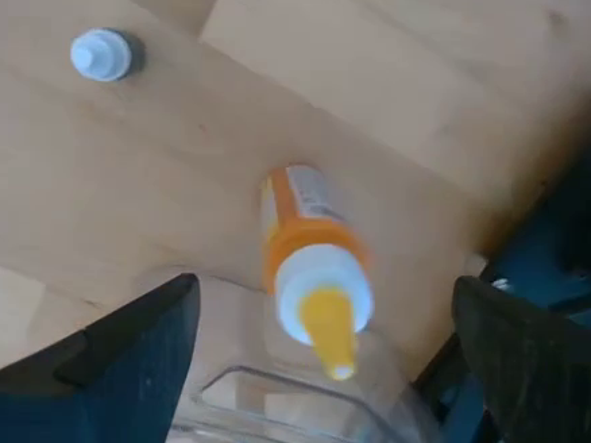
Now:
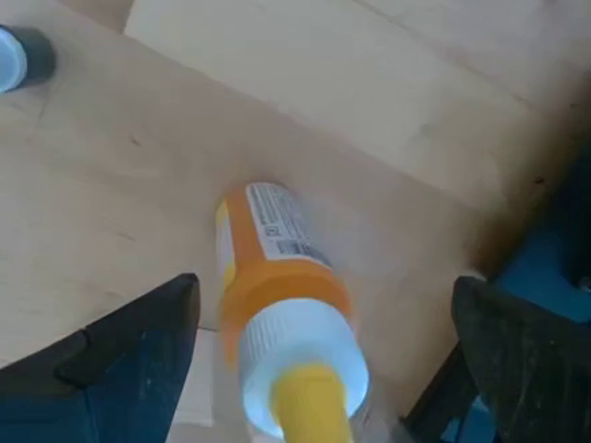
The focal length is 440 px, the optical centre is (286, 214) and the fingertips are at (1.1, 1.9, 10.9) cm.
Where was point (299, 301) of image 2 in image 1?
[323, 246]
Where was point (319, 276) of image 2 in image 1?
[340, 231]
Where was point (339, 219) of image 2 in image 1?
[363, 201]
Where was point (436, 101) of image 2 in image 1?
[452, 107]
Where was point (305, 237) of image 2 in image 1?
[332, 206]
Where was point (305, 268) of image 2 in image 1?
[331, 224]
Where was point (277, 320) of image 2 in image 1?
[305, 259]
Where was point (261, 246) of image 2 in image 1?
[298, 208]
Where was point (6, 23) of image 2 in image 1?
[118, 29]
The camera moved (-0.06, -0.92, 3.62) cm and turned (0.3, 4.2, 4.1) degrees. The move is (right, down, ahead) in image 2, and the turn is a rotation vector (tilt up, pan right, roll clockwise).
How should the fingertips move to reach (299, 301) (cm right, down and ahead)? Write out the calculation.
Match in image 1: (323, 246)
Lens distortion: small
Corrected for the turn = (323, 246) rotated by (-0.3, -4.2, -4.1) degrees = (293, 247)
Parallax in y = 247 − 301 = -54 px
Pixels from centre = 247 − 214 = 33 px
Depth = (focal length × move down − pixels from centre × move ahead) / parallax = (440 × (-0.92) − 33 × 3.62) / (-54) = (-404.8 − 119.46) / (-54) = -524.26 / (-54) = 9.7 cm
Right of the camera = (x − centre x) × depth / focal length = (299 − 286) × 9.7 / 440 = 0.3 cm
Down from the camera = (y − centre y) × depth / focal length = (301 − 214) × 9.7 / 440 = 1.9 cm
From the fingertips = (right, down, depth) − fingertips = (0.3, 1.9, 9.7) − (1.1, 1.9, 10.9) = (-0.8, 0.0, -1.2) cm
Between the fingers? yes
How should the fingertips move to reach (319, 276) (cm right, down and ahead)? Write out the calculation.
Match in image 1: (340, 231)
Lens distortion: small
Corrected for the turn = (340, 231) rotated by (-0.3, -4.2, -4.1) degrees = (309, 230)
Parallax in y = 230 − 276 = -46 px
Pixels from centre = 230 − 214 = 16 px
Depth = (focal length × move down − pixels from centre × move ahead) / parallax = (440 × (-0.92) − 16 × 3.62) / (-46) = (-404.8 − 57.92) / (-46) = -462.72 / (-46) = 10.1 cm
Right of the camera = (x − centre x) × depth / focal length = (319 − 286) × 10.1 / 440 = 0.8 cm
Down from the camera = (y − centre y) × depth / focal length = (276 − 214) × 10.1 / 440 = 1.4 cm
From the fingertips = (right, down, depth) − fingertips = (0.8, 1.4, 10.1) − (1.1, 1.9, 10.9) = (-0.3, -0.5, -0.8) cm
Between the fingers? yes
